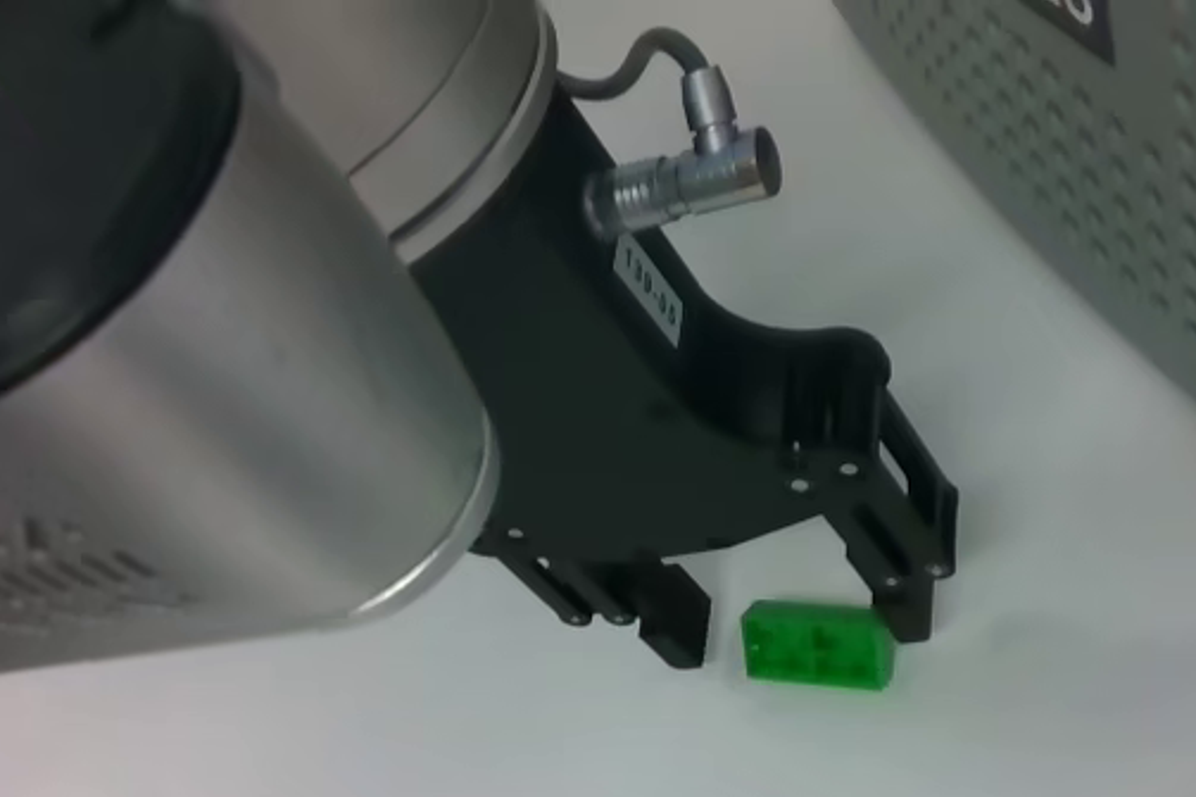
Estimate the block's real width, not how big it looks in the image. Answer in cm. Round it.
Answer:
2 cm
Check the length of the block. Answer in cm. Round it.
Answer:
3 cm
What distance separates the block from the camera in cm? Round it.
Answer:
31 cm
